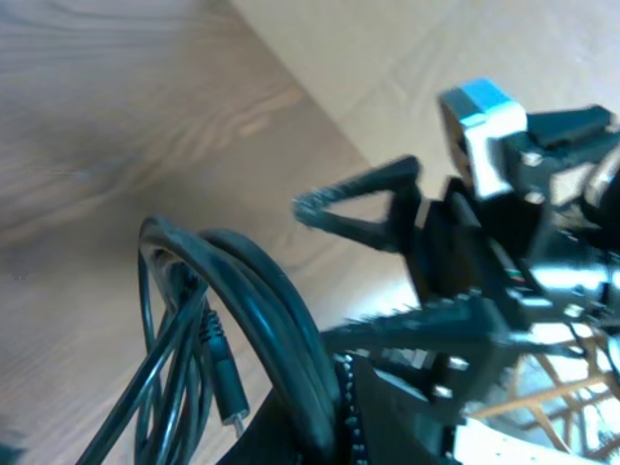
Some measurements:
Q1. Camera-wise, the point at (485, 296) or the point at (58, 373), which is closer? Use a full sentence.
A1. When the point at (485, 296) and the point at (58, 373) are compared by distance to the camera, the closer is the point at (485, 296).

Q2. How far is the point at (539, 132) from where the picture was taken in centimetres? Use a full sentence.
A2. The point at (539, 132) appears at a camera distance of 15.7 cm.

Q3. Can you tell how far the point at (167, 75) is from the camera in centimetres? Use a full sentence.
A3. Seen from the camera, the point at (167, 75) lies at a depth of 66.2 cm.

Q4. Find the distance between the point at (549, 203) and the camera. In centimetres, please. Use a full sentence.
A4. From the lens, the point at (549, 203) is about 17.6 cm away.

